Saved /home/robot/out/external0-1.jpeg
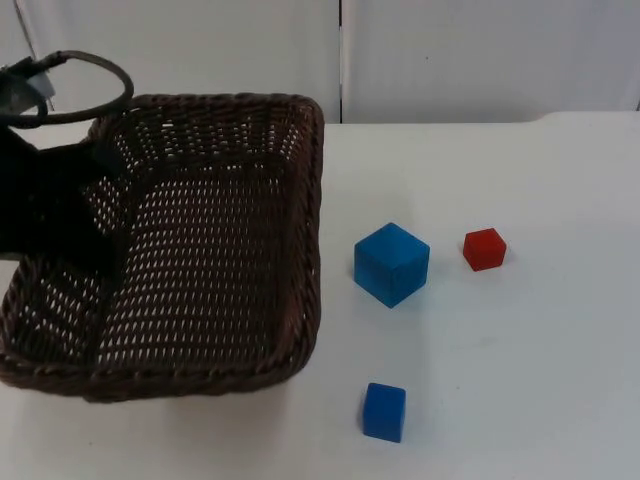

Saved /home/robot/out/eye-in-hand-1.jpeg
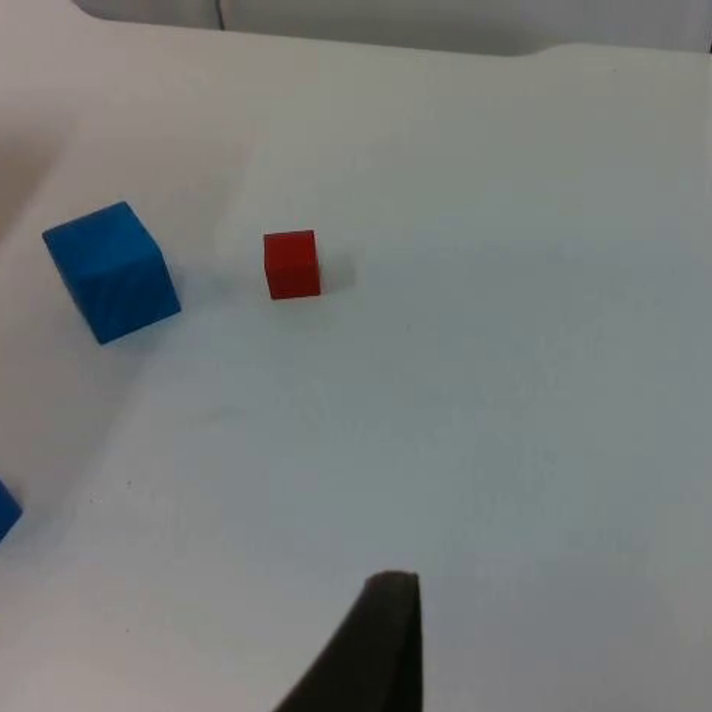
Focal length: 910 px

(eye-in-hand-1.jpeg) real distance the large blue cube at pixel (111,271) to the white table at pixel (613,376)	27.9 cm
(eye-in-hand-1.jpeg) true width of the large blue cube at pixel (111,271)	5.1 cm
